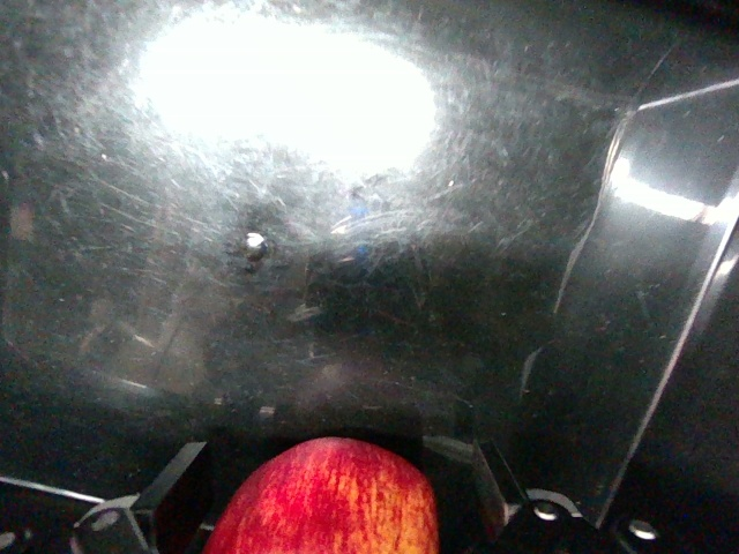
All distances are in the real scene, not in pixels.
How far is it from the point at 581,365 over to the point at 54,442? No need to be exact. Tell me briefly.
The distance is about 19cm.
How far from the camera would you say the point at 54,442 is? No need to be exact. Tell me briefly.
Maybe 16cm.
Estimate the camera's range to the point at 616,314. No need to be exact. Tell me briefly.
Maybe 15cm.
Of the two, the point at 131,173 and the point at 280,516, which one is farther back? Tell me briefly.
I'd go with the point at 131,173.
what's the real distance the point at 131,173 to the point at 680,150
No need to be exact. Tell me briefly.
Just about 17cm.
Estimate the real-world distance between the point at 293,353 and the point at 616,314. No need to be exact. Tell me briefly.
Just about 11cm.
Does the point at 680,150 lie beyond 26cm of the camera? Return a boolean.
false
